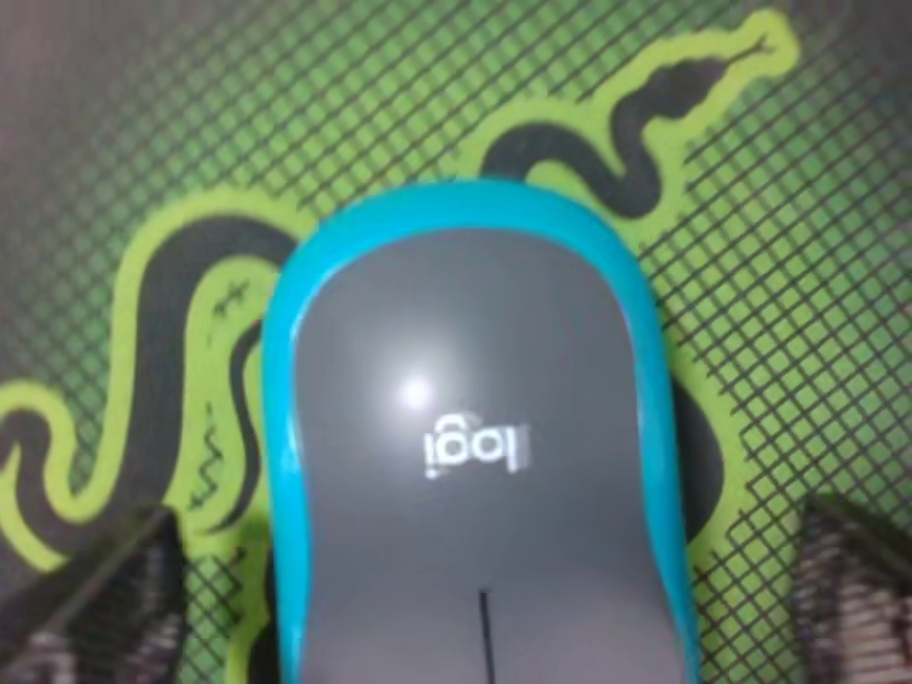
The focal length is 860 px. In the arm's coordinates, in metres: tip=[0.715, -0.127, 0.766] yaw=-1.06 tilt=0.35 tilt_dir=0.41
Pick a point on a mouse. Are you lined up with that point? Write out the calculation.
Mouse: at (478, 443)
Going straight down, the gripper lands at: (486, 568)
Error right in the picture ≈ -0.002 m
Error up in the picture ≈ 0.019 m
Picture right, in the arm's axes = (cos(yaw), sin(yaw)) = (cos(-1.06), sin(-1.06)) = (0.489, -0.872)
Picture up, in the arm's axes = (-sin(yaw), cos(yaw)) = (0.872, 0.489)
Move = error right * picture right + error up * picture up = -0.002 * (0.489, -0.872) + 0.019 * (0.872, 0.489) = (0.016, 0.011) m
Target = tip + move = (0.715, -0.127) + (0.016, 0.011) = (0.731, -0.116) m
Length of the move = sqrt(0.016^2 + 0.011^2) = 0.019 m
Lined up (within 0.02 m)? 0.019 < 0.02, so yes
